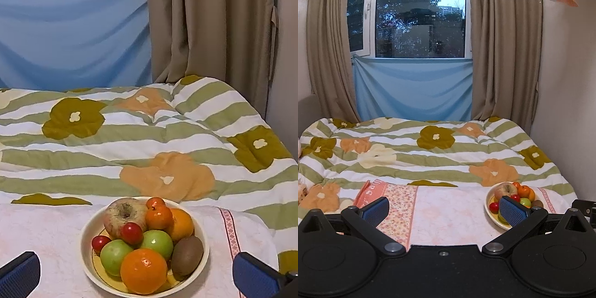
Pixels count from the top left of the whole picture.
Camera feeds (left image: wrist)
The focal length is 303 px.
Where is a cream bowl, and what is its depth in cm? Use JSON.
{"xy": [89, 258], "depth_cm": 45.6}
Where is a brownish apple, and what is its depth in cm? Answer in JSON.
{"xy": [124, 214], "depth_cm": 45.8}
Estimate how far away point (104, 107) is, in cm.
114.0
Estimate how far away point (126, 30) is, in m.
1.458
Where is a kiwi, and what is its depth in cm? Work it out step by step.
Location: (187, 254)
Endpoints: (180, 276), (194, 235)
Apparent span = √((194 − 180)² + (276 − 235)²) = 43 px
Physical span ≈ 6.3 cm
Depth = focal length × physical span ÷ apparent span = 303 × 6.3 ÷ 43 = 44.4 cm
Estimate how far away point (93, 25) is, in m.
1.434
